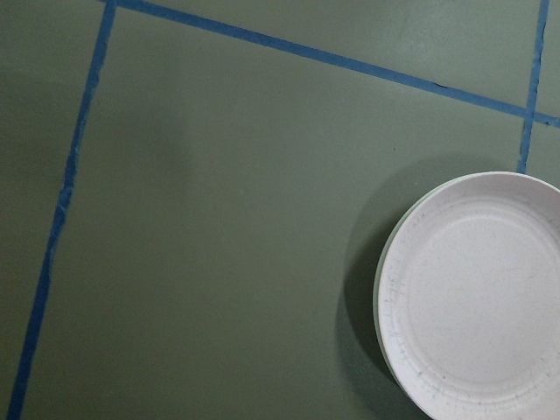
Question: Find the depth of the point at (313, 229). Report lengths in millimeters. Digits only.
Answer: 363

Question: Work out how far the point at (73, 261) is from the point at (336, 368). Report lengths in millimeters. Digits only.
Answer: 241

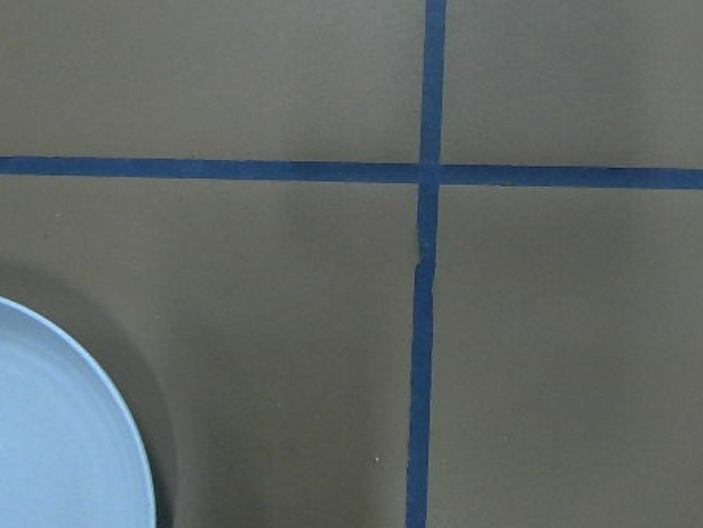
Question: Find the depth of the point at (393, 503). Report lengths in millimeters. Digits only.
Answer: 358

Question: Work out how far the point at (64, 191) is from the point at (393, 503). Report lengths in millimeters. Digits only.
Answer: 235

